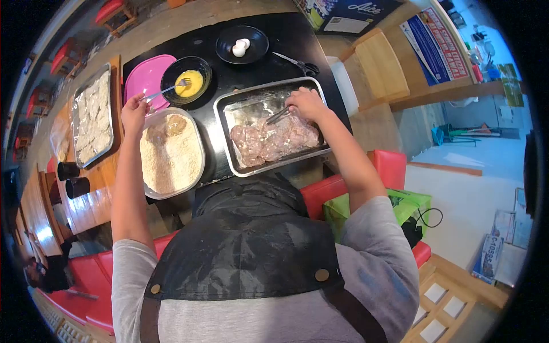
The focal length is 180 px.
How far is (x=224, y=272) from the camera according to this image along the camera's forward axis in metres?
0.168

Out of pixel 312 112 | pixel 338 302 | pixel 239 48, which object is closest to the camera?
pixel 338 302

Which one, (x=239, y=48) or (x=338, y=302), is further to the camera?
(x=239, y=48)

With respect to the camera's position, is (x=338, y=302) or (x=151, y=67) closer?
(x=338, y=302)

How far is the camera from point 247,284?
16.0cm

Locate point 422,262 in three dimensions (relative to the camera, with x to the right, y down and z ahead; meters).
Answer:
(0.573, 0.335, 0.399)

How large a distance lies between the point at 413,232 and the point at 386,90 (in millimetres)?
628

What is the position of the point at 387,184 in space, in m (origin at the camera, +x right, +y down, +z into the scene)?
(0.707, 0.067, 0.873)

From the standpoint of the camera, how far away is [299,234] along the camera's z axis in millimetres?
204

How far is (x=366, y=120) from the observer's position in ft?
4.413

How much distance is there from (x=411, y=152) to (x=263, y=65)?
1832 mm

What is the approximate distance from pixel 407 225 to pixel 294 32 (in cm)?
83.7

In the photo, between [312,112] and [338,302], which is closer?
[338,302]

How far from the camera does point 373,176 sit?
0.307 metres

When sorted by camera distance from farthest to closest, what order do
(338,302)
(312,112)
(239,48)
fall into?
(239,48), (312,112), (338,302)

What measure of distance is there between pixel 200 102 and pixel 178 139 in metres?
0.148

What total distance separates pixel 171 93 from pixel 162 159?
210 millimetres

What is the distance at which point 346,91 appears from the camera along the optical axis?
2.686 ft

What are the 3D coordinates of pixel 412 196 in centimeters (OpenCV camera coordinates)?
(57.0, 9.3, 52.1)

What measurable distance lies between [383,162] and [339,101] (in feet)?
1.895

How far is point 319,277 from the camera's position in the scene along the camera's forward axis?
162mm

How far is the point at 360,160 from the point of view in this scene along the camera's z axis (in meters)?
0.324

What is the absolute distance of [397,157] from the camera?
2.873 ft
